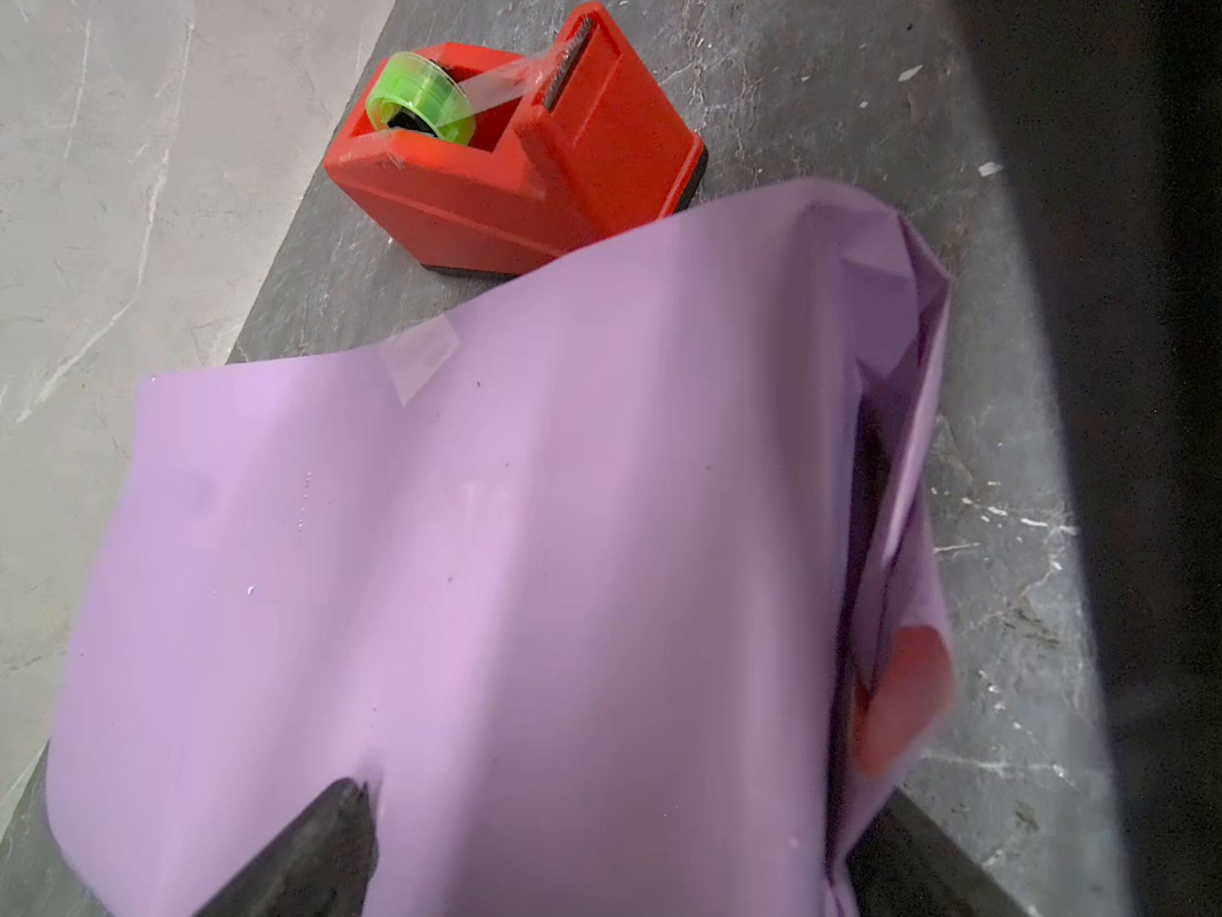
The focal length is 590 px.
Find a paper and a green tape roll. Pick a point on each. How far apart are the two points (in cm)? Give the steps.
Paper: at (491, 595), depth ≈ 9.6 cm
Green tape roll: at (415, 86), depth ≈ 22.0 cm
Difference in the image plane ≈ 16.6 cm
Depth difference = 22.0 - 9.6 = 12.4 cm
Straight-line distance = √(difference in the image plane² + depth difference²) = √(16.6² + 12.4²) = 20.7 cm
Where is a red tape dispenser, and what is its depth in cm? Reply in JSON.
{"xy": [502, 155], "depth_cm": 20.7}
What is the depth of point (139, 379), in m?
0.412
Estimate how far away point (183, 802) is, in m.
0.127
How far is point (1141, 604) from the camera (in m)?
0.113
